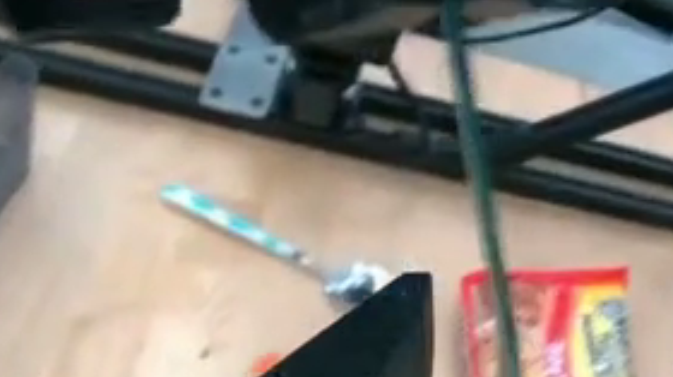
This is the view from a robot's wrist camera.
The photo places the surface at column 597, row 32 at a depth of 80.7 centimetres.
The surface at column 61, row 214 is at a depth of 54.4 centimetres.
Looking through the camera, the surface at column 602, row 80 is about 74.8 centimetres away.
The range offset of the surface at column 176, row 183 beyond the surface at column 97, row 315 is 7.7 centimetres.
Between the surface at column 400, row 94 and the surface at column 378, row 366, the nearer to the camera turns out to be the surface at column 378, row 366.
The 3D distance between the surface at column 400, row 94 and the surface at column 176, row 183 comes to 19.4 centimetres.
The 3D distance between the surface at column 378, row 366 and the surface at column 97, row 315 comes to 45.0 centimetres.
